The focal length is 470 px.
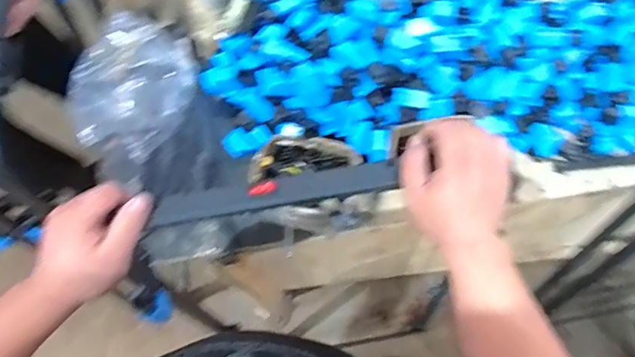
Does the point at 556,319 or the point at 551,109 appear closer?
the point at 551,109

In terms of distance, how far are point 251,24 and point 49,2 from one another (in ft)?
1.235

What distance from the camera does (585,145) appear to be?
804mm

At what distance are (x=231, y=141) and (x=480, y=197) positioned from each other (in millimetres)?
507

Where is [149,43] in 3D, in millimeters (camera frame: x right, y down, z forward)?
(-307, -252, 890)

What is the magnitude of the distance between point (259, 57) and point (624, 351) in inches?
56.10

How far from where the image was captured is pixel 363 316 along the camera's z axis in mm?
1461

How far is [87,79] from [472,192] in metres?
0.734

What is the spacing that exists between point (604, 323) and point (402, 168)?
141.5 centimetres

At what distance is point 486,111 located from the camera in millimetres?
789

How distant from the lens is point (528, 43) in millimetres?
821

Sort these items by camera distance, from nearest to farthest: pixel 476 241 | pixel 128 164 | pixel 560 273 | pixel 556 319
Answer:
1. pixel 476 241
2. pixel 128 164
3. pixel 560 273
4. pixel 556 319

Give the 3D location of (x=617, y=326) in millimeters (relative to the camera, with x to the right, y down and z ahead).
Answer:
(965, 477, 1444)

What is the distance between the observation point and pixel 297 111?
803mm

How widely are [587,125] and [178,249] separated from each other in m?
0.745

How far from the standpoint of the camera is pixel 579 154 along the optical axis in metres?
0.798

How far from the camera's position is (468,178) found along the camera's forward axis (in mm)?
442

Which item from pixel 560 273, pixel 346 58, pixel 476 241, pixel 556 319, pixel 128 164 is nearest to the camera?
pixel 476 241

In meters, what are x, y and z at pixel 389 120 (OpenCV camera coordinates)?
(0.124, -0.100, 0.793)

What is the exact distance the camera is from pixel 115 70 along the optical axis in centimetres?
88.2

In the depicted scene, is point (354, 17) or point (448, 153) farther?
point (354, 17)

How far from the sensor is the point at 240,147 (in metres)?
0.835

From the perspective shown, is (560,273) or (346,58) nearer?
(346,58)
